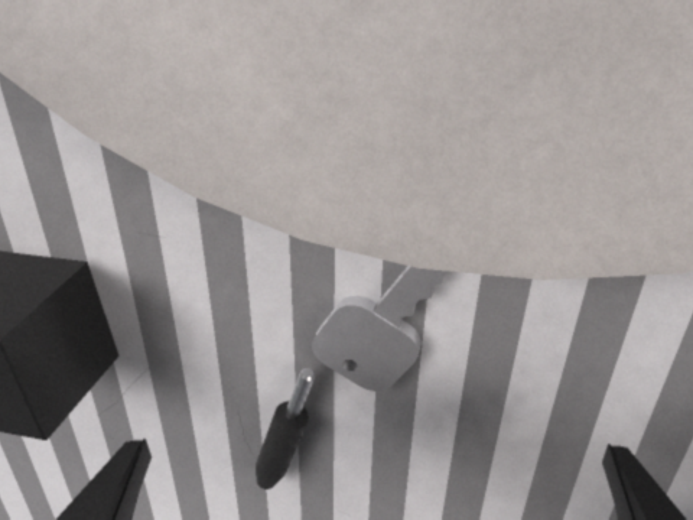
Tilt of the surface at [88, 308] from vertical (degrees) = 0
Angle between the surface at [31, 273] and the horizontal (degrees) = 90
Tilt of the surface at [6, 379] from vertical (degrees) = 89
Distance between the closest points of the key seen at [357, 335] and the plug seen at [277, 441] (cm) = 0.4
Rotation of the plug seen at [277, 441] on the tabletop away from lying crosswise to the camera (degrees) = 73
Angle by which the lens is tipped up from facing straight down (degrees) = 38
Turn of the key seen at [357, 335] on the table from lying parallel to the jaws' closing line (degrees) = 59
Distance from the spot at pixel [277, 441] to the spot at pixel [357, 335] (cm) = 4.3
